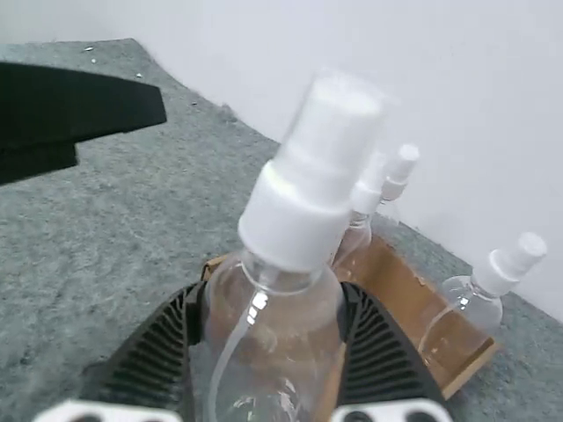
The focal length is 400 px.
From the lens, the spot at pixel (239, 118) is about 679 millimeters away.
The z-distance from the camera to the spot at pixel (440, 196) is 540 millimeters.
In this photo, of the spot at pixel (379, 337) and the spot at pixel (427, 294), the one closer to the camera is the spot at pixel (379, 337).
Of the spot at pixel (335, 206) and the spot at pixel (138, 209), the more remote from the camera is the spot at pixel (138, 209).
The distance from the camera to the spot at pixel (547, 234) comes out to 482 millimeters.
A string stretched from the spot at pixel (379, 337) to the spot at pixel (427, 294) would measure 268 millimeters.
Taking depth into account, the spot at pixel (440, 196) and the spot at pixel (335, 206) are 492 millimeters apart.
